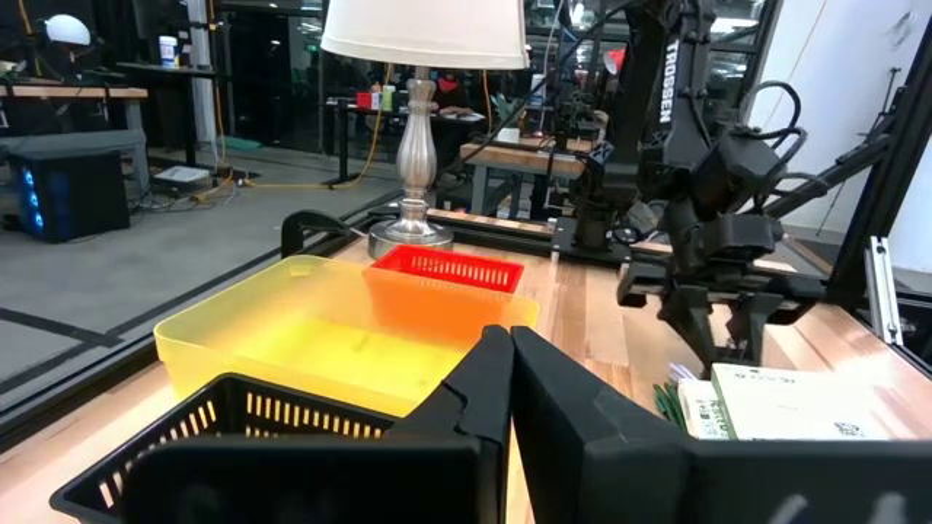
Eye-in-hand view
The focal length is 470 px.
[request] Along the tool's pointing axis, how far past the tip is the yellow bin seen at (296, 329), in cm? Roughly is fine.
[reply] 32 centimetres
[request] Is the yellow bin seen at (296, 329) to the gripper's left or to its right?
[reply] Left
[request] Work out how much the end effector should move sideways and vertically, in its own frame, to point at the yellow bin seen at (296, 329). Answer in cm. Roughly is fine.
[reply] Left 18 centimetres, then down 16 centimetres
